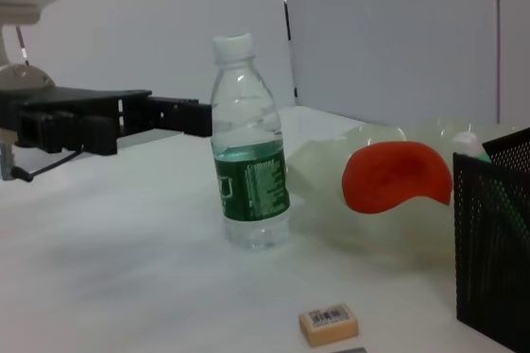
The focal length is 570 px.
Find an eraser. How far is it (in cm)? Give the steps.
Position in the image: (329, 323)
Edge pixels: (302, 331), (356, 319)
Apparent size = √((356 - 302)² + (331 - 319)²) = 55 px
Actual size ≈ 3.5 cm
Depth = focal length × actual size / apparent size = 570 × 3.5 / 55 = 36.3 cm
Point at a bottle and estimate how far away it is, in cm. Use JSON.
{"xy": [251, 161], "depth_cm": 45.8}
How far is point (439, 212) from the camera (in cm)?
39.3
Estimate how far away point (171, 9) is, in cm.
85.8
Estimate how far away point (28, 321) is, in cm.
43.5
